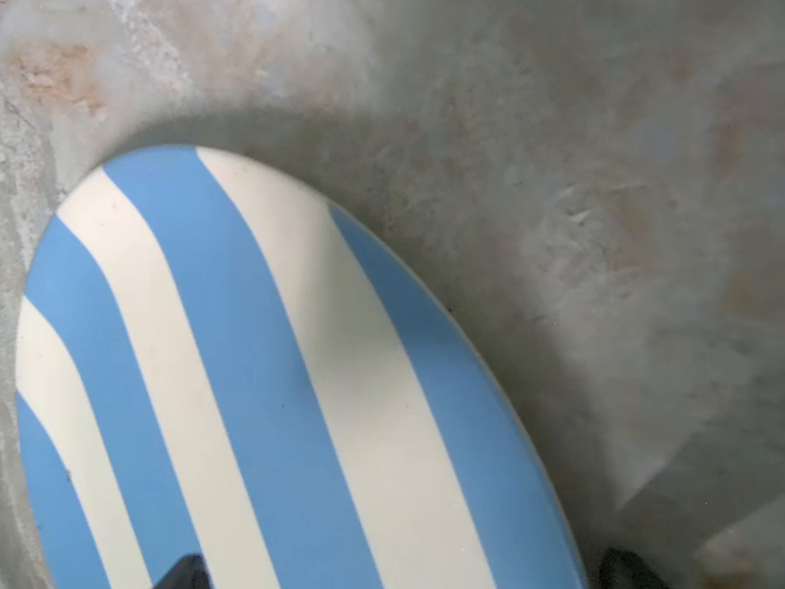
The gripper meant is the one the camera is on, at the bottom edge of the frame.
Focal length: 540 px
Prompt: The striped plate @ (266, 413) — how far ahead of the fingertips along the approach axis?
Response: around 0.040 meters

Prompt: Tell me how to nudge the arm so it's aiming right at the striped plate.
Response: 0.032 meters to the left, 0.002 meters up

